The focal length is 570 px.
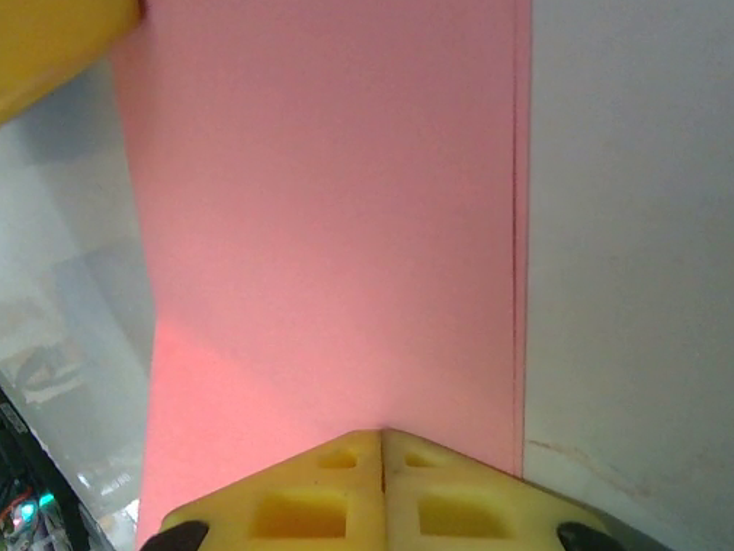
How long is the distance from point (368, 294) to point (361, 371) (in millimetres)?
15

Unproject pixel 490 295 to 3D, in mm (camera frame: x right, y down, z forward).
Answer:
(15, 2, 69)

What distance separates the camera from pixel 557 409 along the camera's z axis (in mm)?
68

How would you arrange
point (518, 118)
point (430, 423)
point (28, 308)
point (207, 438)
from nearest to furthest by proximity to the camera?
point (518, 118), point (430, 423), point (207, 438), point (28, 308)

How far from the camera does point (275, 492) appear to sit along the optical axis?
7.2 cm

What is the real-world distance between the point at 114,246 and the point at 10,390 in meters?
0.337

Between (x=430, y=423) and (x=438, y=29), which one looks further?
(x=430, y=423)

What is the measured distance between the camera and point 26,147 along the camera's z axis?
187 mm

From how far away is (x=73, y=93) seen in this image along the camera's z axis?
14.3 centimetres

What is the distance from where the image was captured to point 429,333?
8.0 cm

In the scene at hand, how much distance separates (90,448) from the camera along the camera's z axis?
0.269m

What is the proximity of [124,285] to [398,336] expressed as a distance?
10.9 centimetres

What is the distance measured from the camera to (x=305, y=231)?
92 millimetres

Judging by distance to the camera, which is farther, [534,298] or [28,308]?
[28,308]

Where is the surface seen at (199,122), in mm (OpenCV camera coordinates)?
(-31, -28, 105)

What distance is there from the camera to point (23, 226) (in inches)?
8.81

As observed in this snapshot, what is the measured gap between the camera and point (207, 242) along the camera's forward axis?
0.388ft

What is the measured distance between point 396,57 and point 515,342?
37 mm

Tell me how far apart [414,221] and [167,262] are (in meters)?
0.082

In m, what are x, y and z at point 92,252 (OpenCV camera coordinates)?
(-0.084, -0.007, 0.174)

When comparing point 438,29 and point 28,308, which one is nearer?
point 438,29

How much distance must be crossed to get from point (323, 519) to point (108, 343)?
14.6cm

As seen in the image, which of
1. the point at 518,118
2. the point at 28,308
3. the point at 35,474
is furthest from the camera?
the point at 35,474
